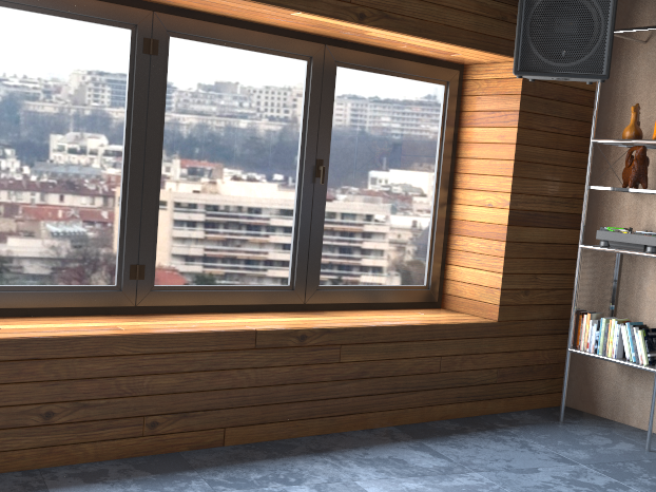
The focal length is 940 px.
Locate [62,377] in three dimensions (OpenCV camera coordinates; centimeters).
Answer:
(-105, 52, 371)

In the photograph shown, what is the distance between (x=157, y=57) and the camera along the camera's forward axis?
14.1ft

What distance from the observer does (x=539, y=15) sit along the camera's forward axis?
14.8 ft

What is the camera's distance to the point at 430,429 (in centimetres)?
478

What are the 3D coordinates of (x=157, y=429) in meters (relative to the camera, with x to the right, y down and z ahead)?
(-0.73, 0.78, 3.99)

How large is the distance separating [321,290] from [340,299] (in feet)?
0.46

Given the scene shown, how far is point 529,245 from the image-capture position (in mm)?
5253

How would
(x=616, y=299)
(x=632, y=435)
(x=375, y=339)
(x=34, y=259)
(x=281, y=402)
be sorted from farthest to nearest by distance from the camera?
(x=616, y=299) → (x=632, y=435) → (x=375, y=339) → (x=281, y=402) → (x=34, y=259)

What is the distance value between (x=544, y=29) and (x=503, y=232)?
1095 millimetres

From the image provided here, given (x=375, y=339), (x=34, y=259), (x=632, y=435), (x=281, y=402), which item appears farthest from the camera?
(x=632, y=435)

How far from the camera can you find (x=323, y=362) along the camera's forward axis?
447 centimetres

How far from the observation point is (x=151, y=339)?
12.9 feet

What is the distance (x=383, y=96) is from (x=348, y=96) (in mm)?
238

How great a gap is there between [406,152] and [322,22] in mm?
1097

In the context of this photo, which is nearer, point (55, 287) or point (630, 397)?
point (55, 287)

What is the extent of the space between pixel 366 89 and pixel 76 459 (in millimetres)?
2455

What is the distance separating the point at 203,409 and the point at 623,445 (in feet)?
7.24

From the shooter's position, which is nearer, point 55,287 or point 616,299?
point 55,287

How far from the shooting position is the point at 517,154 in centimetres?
511

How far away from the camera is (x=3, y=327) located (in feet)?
12.4

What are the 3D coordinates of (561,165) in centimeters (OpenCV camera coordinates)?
(133, -46, 534)

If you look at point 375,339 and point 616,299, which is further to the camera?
point 616,299

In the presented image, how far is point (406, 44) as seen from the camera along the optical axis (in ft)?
16.0
